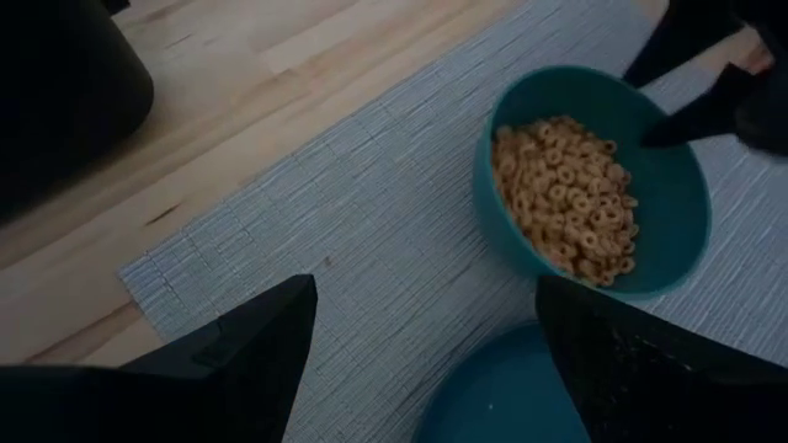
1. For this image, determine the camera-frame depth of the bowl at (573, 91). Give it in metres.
0.256
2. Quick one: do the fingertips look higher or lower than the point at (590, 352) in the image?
higher
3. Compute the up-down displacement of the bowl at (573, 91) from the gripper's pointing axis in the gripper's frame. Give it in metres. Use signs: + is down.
-0.049
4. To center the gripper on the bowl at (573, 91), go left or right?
right
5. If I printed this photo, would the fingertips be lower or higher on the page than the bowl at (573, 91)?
lower
